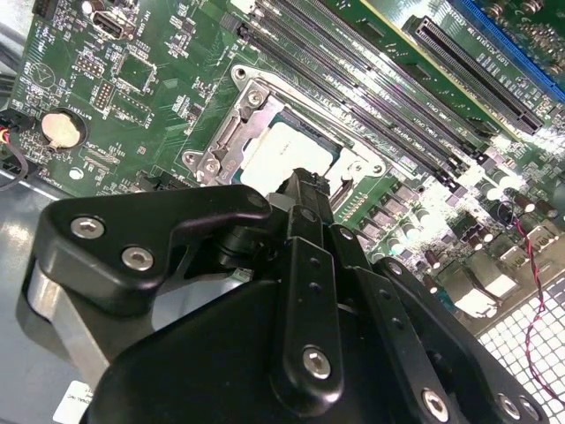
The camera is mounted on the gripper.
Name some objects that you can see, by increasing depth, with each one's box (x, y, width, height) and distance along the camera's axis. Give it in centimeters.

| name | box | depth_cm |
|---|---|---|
| black RAM slot | [408, 17, 136, 118] | 16.3 |
| blue expansion slot | [449, 0, 116, 102] | 16.4 |
| red and black wire | [513, 216, 52, 189] | 18.4 |
| green motherboard | [11, 0, 554, 273] | 19.1 |

